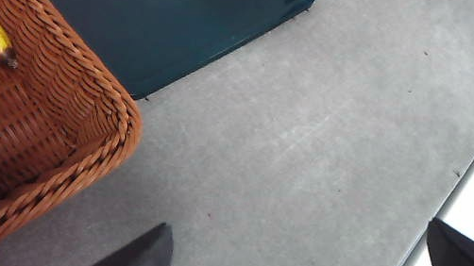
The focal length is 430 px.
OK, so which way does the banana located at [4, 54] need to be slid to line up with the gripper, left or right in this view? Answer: right
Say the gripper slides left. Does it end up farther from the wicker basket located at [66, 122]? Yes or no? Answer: no
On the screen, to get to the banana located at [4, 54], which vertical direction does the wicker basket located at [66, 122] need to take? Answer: up
